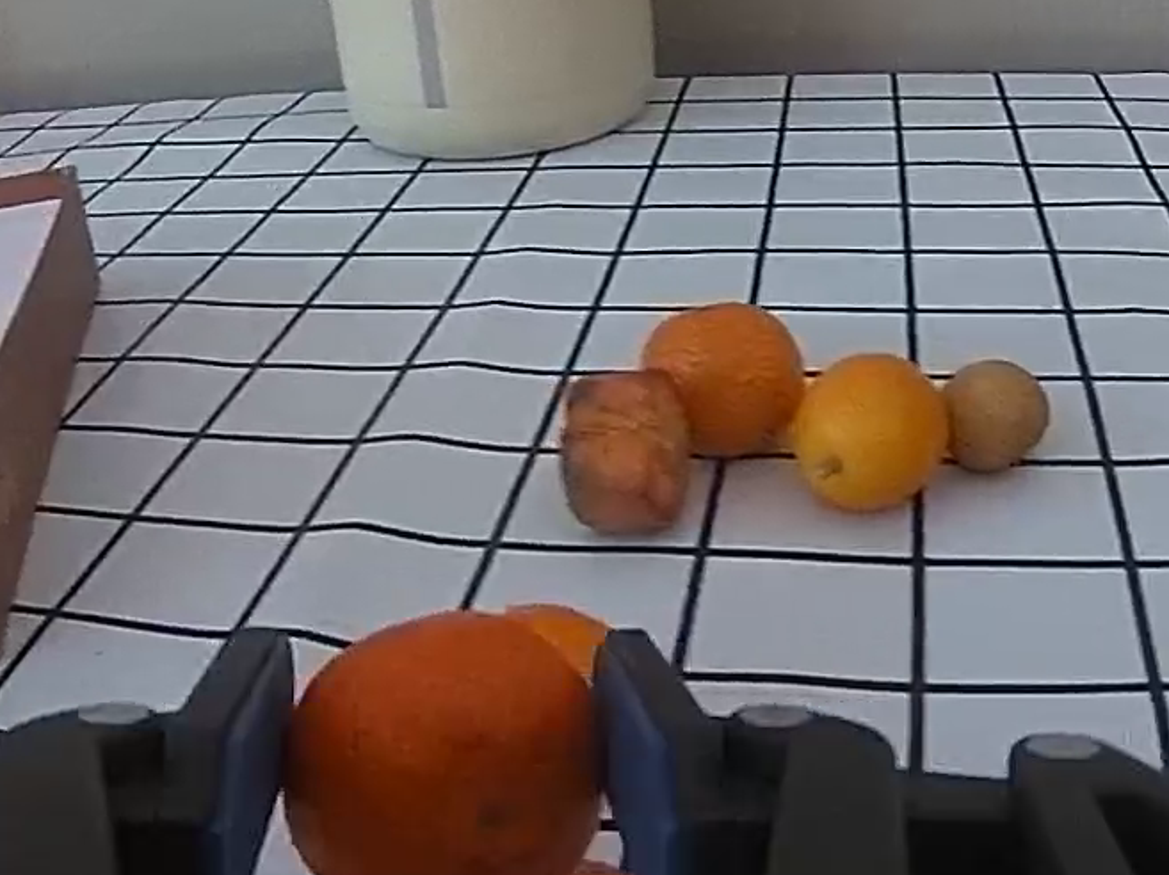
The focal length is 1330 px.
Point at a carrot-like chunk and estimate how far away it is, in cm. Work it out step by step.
Pixel: (625, 450)
Edges: (621, 372), (631, 537)
Apparent size = sqrt((631 - 621)^2 + (537 - 372)^2) = 165 px
Physical size: about 3.6 cm
Distance from the camera = focal length * physical size / apparent size = 1330 * 3.6 / 165 = 29.0 cm
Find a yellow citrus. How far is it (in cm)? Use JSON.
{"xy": [870, 433], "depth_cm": 27.5}
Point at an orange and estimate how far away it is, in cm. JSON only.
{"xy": [447, 767], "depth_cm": 11.6}
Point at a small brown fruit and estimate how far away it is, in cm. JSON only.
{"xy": [995, 415], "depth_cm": 28.3}
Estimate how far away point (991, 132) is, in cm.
48.7
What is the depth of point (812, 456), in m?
0.282
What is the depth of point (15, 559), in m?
0.306
